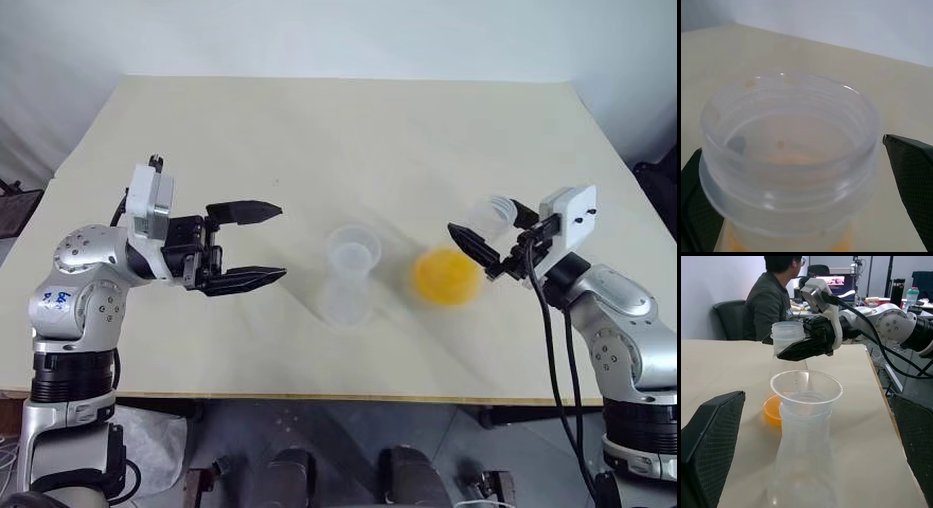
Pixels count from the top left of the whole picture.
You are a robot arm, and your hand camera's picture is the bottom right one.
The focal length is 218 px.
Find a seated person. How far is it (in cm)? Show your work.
Position in the image: (773, 297)
Edge pixels: (749, 292), (789, 299)
Apparent size = sqrt((789 - 749)**2 + (299 - 292)**2) = 41 px
Actual size ~ 17.6 cm
Distance from the camera = focal length * actual size / apparent size = 218 * 17.6 / 41 = 93.6 cm
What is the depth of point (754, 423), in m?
0.329
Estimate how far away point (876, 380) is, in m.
0.442
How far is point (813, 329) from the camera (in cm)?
30.7
